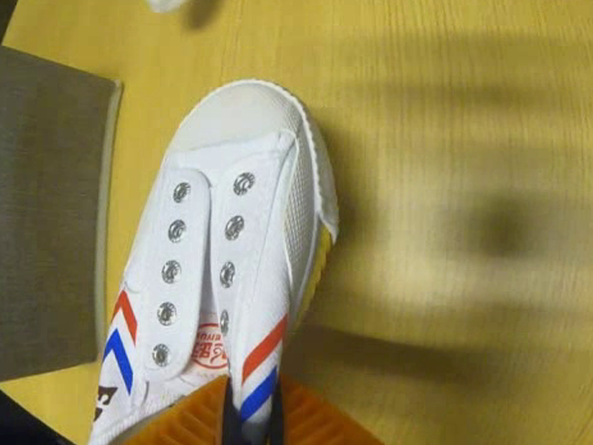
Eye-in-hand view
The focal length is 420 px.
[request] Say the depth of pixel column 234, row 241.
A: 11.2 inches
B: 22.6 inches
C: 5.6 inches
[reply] C
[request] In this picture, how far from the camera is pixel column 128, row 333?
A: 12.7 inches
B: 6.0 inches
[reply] B
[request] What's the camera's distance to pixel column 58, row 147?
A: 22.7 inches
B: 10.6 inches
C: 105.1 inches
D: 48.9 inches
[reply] B
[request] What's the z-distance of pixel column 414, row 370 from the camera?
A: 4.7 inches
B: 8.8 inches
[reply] B
